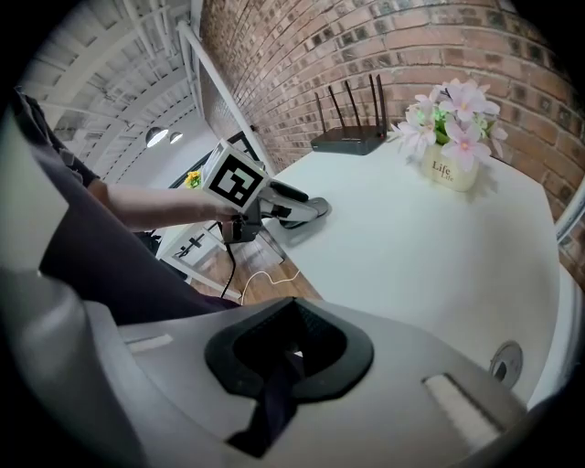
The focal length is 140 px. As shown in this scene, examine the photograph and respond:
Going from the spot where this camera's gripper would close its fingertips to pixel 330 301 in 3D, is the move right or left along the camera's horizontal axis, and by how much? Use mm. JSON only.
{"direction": "right", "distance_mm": 52}

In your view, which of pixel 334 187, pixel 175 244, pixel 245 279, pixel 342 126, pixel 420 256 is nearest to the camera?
pixel 420 256

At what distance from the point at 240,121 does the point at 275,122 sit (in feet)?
1.615

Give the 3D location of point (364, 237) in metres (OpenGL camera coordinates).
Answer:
(0.109, -0.013, -0.209)

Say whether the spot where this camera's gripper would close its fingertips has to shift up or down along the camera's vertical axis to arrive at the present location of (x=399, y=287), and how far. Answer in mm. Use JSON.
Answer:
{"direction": "down", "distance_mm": 20}

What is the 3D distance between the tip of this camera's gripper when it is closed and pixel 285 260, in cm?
111.4

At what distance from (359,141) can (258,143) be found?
4.724 feet

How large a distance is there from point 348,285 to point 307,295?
84.2cm

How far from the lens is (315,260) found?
0.722ft

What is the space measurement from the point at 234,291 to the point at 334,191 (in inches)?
46.21

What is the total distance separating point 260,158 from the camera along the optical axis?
154.9cm

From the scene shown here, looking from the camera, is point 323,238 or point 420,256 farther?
point 323,238

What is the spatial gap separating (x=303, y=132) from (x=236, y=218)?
3.104ft

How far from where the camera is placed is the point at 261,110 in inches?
40.33

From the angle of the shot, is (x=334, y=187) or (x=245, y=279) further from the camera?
(x=245, y=279)

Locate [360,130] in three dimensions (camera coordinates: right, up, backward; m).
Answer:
(0.225, 0.349, -0.400)

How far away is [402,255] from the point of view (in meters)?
0.164

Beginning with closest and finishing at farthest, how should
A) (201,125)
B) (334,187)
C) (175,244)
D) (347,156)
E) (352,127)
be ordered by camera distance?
(334,187), (347,156), (352,127), (175,244), (201,125)

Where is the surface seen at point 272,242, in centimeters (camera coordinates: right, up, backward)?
(-24.6, -14.1, -142.0)

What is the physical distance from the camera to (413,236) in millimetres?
172

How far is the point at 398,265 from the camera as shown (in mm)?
160

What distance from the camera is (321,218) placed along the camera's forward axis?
275 mm

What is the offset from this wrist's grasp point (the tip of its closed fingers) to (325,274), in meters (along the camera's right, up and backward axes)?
(0.051, -0.015, -0.091)

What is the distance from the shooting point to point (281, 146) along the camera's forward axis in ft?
4.183

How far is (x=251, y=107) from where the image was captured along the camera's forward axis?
1.107 m

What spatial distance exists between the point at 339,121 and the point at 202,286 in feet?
6.818
